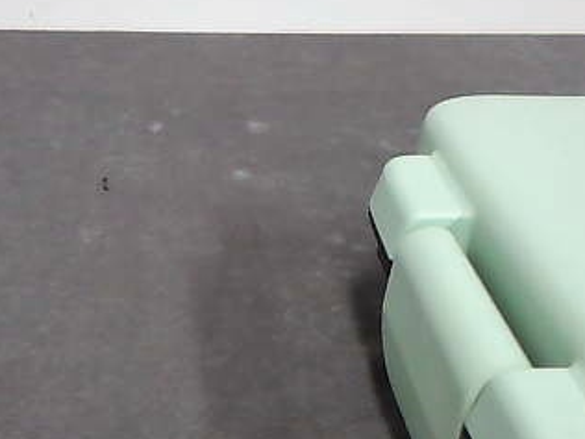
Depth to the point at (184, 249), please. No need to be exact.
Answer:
Roughly 16 inches
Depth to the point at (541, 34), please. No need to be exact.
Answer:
Roughly 29 inches
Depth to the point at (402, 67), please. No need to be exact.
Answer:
Roughly 26 inches
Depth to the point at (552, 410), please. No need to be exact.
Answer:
Roughly 8 inches
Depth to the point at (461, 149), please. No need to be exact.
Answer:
Roughly 12 inches
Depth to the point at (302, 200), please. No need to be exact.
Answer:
Roughly 18 inches
